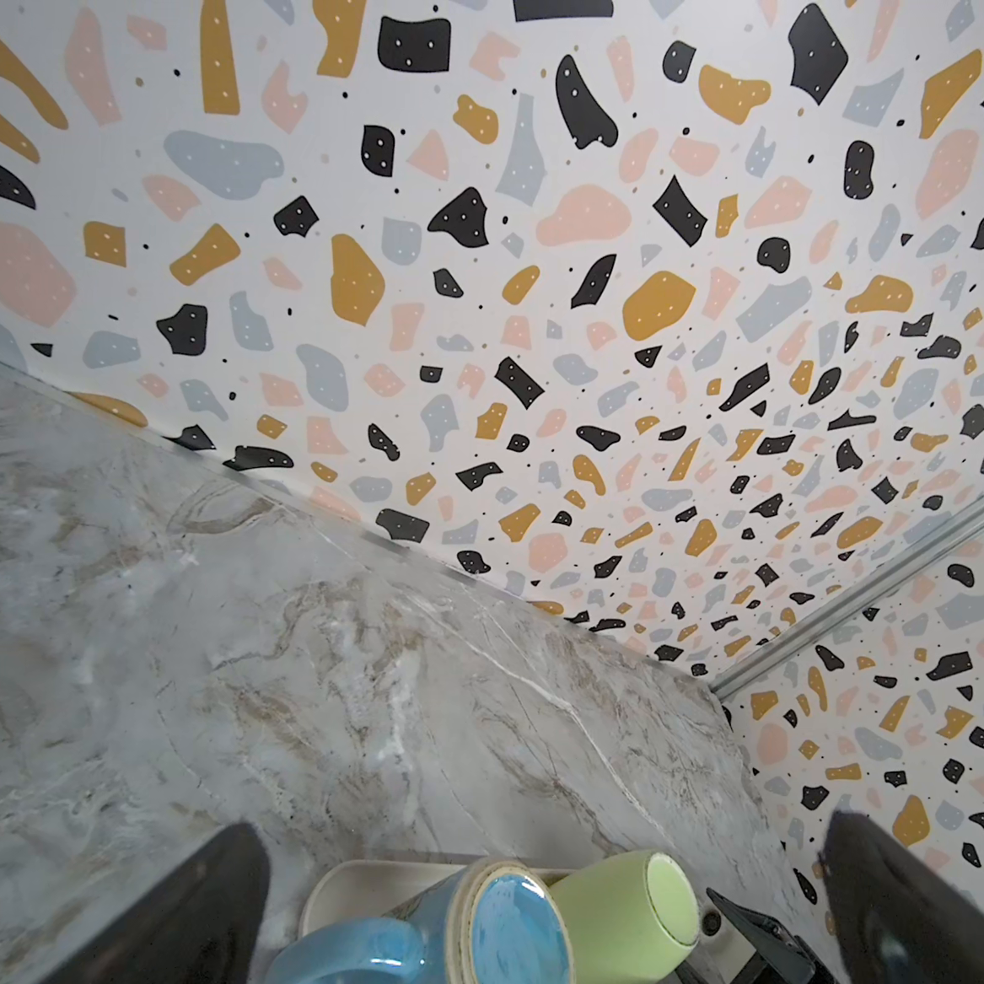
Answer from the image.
**Is the pale green cup to the left or right of the blue mug in the image? Return JSON.**
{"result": "right"}

**The blue mug stays put; to reach it, must the pale green cup move farther from the camera or closer to it? Return JSON.**
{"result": "closer"}

